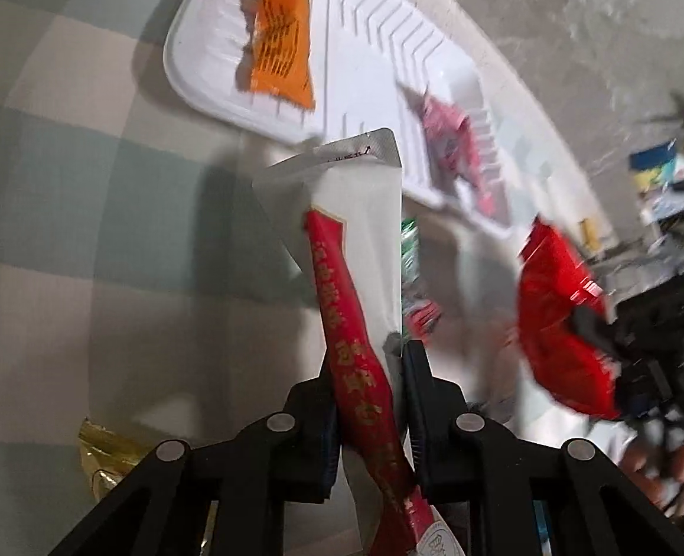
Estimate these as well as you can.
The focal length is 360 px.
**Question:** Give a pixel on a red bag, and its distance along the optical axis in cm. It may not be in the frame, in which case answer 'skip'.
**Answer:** [560, 319], 16 cm

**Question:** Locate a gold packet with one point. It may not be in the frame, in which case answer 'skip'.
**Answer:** [106, 449]

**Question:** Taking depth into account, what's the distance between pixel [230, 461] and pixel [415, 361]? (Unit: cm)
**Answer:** 6

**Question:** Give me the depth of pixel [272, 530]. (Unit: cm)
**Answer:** 5

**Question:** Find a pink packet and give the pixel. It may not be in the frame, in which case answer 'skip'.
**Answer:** [454, 142]

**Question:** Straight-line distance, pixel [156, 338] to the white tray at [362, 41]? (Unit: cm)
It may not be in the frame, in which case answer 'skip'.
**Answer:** 24

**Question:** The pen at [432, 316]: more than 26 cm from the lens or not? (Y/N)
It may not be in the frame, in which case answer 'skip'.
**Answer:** skip

